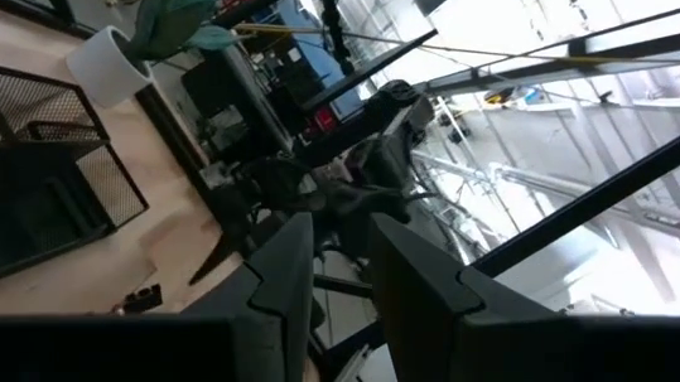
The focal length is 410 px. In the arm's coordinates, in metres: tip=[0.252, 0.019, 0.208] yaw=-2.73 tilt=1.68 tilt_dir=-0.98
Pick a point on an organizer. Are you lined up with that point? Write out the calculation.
Organizer: pixel (5, 174)
Going straight down, the gripper lands: below the image
Offset right in the image ≈ -0.104 m
Offset up in the image ≈ 0.170 m
Image right, in the arm's axes = (cos(yaw), sin(yaw)) = (cos(-2.73), sin(-2.73)) = (-0.916, -0.400)
Image up, in the arm's axes = (-sin(yaw), cos(yaw)) = (0.400, -0.916)
Move = offset right · image right + offset up · image up = -0.104 · (-0.916, -0.400) + 0.170 · (0.400, -0.916) = (0.163, -0.114) m
New position = tip + move = (0.252, 0.019) + (0.163, -0.114) = (0.415, -0.095) m
Length of the move = √(0.163² + (-0.114)²) = 0.199 m
Lined up (within 0.02 m)? 0.199 ≥ 0.02, so no
